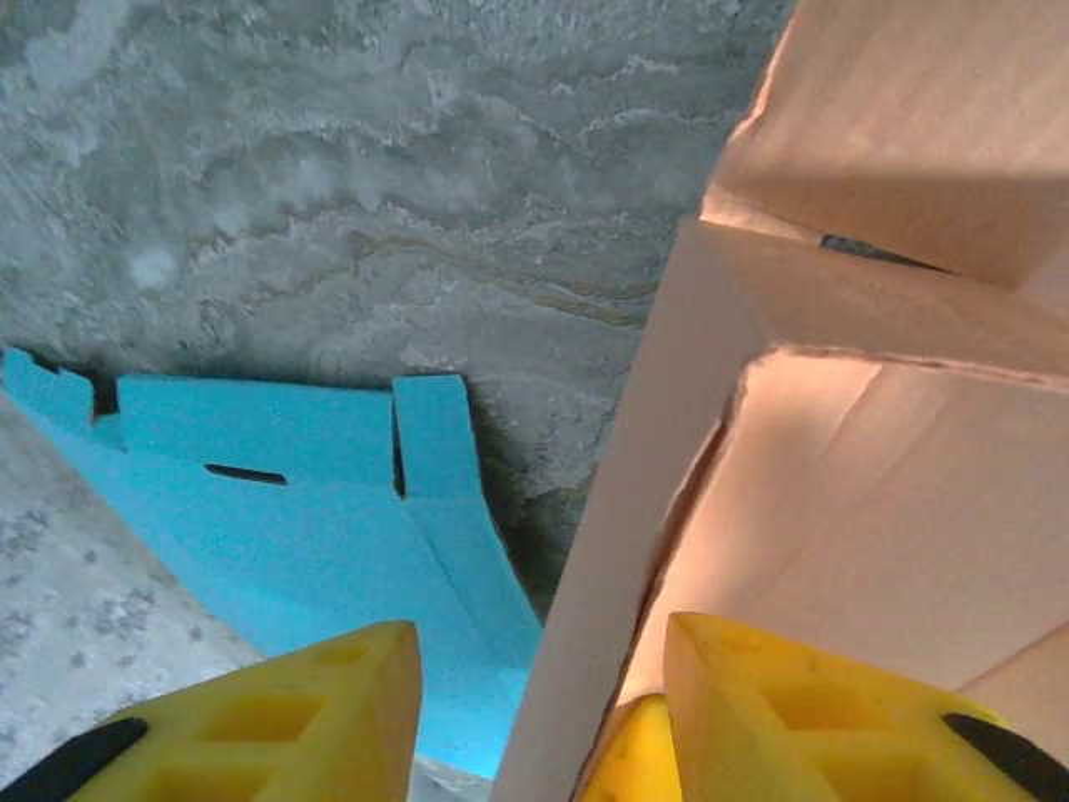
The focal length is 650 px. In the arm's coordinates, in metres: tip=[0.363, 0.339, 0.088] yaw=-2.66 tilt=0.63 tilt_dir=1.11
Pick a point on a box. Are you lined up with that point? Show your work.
Box: pixel (856, 480)
Going straight down, the gripper lands at: (706, 367)
Gap right in the picture ≈ 0.033 m
Gap up in the picture ≈ 0.000 m
Picture right, in the arm's axes = (cos(yaw), sin(yaw)) = (cos(-2.66), sin(-2.66)) = (-0.886, -0.463)
Picture up, in the arm's axes = (-sin(yaw), cos(yaw)) = (0.463, -0.886)
Move = gap right × picture right + gap up × picture up = 0.033 × (-0.886, -0.463) + 0.000 × (0.463, -0.886) = (-0.029, -0.015) m
Target = tip + move = (0.363, 0.339) + (-0.029, -0.015) = (0.334, 0.324) m
Distance to move = √((-0.029)² + (-0.015)²) = 0.033 m
Lined up (within 0.02 m)? 0.033 ≥ 0.02, so no
